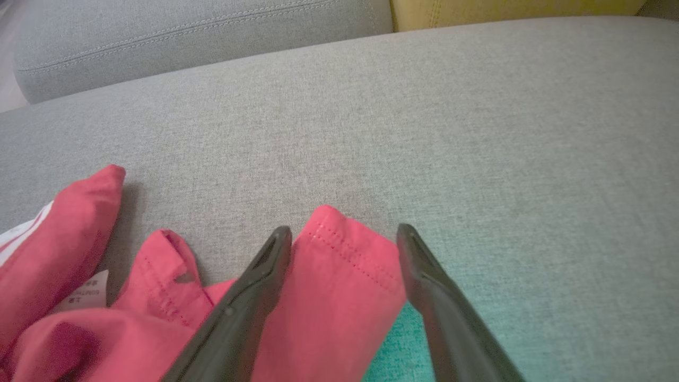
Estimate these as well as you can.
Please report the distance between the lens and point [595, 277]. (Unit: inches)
4.9 in
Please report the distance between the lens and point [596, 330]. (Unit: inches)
4.5 in
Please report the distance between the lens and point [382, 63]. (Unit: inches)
7.9 in
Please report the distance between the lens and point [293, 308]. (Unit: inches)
4.0 in
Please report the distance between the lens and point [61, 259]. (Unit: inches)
4.7 in
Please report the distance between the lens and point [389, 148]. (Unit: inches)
6.3 in
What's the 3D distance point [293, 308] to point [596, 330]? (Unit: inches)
5.4 in
